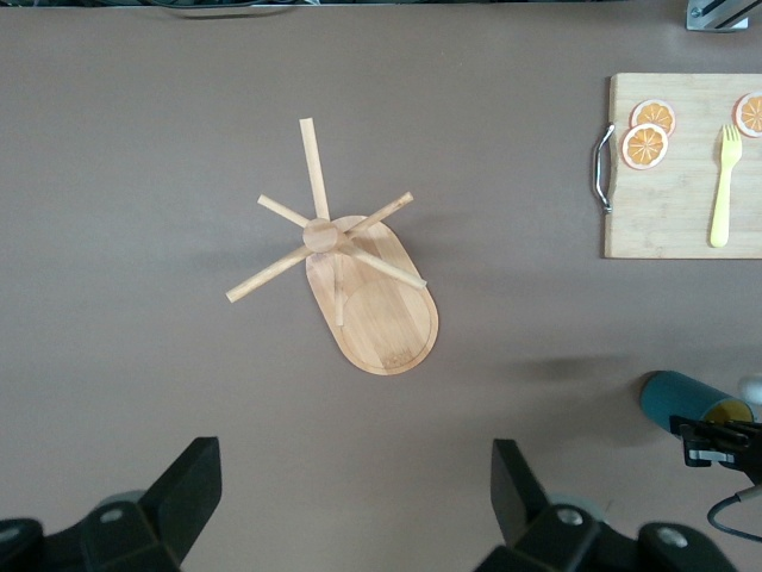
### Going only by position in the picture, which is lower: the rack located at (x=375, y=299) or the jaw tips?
The jaw tips.

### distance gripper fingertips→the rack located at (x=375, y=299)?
~450 mm.

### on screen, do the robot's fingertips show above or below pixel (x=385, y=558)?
Above.

